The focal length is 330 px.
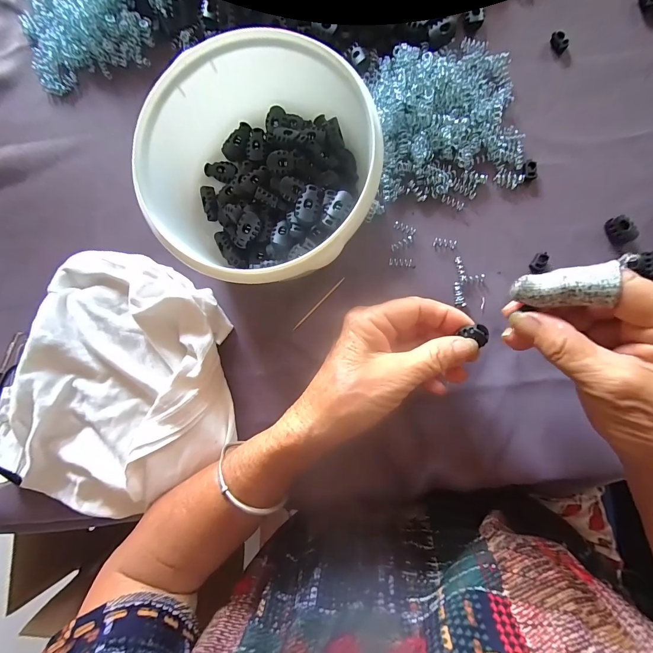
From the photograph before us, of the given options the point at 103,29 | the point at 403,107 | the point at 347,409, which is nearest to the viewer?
the point at 347,409

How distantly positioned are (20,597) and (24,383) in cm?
54.5

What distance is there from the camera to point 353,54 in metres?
0.273

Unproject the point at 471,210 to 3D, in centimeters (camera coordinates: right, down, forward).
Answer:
(12.0, -9.6, 27.2)

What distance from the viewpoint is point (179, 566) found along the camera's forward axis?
22.7 centimetres

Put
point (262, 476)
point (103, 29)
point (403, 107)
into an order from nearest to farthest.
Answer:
point (262, 476) < point (403, 107) < point (103, 29)

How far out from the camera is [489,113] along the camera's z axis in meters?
0.262

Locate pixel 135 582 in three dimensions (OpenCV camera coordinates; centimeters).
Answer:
(-13.1, 17.5, 22.6)

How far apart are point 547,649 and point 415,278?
0.773ft

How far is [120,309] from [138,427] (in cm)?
9.6

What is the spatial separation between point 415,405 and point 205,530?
0.174m

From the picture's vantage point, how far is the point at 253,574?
0.930 ft

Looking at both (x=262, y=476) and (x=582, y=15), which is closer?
(x=262, y=476)

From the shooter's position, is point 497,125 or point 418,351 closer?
point 418,351

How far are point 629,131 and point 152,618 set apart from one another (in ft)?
1.632

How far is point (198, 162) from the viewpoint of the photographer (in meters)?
0.271

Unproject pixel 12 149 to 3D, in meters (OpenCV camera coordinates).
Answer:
(-0.289, -0.164, 0.304)

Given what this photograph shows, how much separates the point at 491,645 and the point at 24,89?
551mm

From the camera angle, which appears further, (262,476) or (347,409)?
(262,476)

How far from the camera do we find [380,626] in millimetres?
202

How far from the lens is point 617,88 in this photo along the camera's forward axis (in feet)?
0.874

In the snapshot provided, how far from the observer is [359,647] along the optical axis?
0.621ft

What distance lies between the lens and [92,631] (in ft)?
0.654
